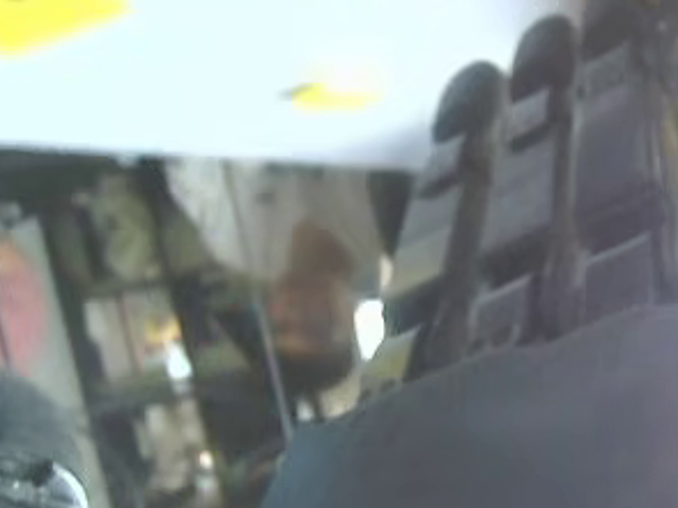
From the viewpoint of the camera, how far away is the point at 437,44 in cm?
35.2

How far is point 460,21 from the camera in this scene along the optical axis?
1.063 ft

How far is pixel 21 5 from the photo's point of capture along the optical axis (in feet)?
0.71

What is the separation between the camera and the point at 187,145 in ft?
1.44

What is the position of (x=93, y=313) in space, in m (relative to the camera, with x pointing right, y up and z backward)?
(-0.449, -0.110, -1.543)

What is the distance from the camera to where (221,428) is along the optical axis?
1.64 m

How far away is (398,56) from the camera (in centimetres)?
35.6

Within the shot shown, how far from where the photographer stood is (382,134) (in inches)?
20.75

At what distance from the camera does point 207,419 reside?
162.9 centimetres

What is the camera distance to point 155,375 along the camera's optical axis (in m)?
1.59
